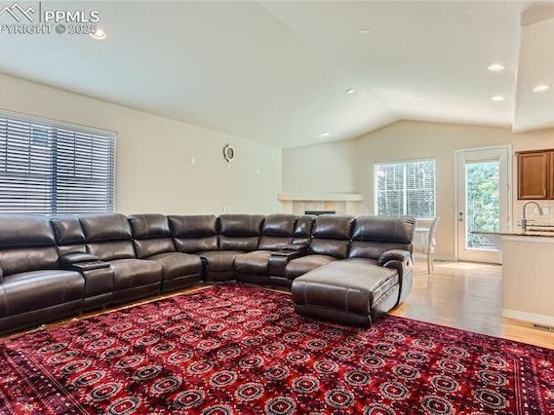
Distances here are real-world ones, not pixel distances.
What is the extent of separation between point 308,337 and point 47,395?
178cm

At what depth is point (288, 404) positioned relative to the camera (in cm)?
176

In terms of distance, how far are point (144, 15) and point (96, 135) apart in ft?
7.42

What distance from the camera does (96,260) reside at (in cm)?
365

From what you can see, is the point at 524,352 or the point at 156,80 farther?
the point at 156,80

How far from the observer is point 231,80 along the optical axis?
463cm

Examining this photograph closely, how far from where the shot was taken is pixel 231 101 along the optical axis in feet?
17.4

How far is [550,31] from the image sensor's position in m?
2.25

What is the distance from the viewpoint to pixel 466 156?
20.9 feet

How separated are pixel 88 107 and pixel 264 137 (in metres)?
3.58

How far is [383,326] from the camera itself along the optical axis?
9.43 ft

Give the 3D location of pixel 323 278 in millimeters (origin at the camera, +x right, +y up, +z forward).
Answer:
(449, -682, 3019)

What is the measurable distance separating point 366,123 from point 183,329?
588 centimetres

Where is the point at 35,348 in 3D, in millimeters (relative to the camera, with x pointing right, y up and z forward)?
(-1877, -1099, 2533)

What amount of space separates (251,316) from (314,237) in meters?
1.81

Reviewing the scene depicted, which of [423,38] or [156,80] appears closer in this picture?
[423,38]

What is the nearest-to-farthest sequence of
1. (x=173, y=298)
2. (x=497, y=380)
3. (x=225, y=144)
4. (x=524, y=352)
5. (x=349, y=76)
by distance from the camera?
(x=497, y=380), (x=524, y=352), (x=173, y=298), (x=349, y=76), (x=225, y=144)

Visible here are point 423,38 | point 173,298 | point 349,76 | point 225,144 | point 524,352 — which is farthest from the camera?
point 225,144

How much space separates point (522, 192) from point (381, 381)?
505cm

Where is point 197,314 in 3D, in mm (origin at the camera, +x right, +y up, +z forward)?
(-818, -1104, 3290)

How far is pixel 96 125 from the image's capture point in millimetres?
4683

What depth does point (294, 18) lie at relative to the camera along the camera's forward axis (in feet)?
10.9

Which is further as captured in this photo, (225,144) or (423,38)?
(225,144)
